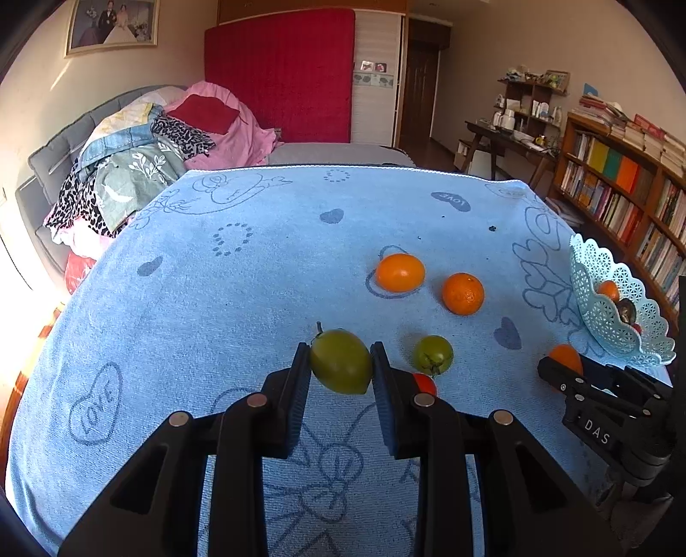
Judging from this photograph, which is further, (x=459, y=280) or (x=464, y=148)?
(x=464, y=148)

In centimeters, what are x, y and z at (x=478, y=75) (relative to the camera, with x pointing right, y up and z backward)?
(186.9, 282.0, -237.1)

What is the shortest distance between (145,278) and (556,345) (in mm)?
431

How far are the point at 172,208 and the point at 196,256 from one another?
0.528 ft

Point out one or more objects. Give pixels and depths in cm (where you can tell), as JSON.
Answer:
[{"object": "blue towel", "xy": [214, 300], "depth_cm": 21.9}, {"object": "desk", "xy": [506, 133], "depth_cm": 155.2}, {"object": "bookshelf", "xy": [621, 193]}, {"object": "green oval fruit", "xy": [340, 362], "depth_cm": 10.7}]

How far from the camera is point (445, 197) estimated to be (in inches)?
16.18

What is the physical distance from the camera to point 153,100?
3.738ft

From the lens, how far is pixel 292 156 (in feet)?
5.599

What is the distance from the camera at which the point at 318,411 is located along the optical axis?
0.158 m

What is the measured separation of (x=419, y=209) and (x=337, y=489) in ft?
1.172

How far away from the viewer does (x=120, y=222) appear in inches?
25.46

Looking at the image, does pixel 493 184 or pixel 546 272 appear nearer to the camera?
pixel 546 272

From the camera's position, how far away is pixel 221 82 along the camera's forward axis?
2.228 meters

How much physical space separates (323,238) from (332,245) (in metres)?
0.016

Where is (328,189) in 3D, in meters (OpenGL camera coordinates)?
(-0.019, 0.149, -0.401)

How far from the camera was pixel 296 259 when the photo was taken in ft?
0.881

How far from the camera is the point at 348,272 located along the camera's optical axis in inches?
10.20

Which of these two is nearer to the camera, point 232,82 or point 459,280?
point 459,280
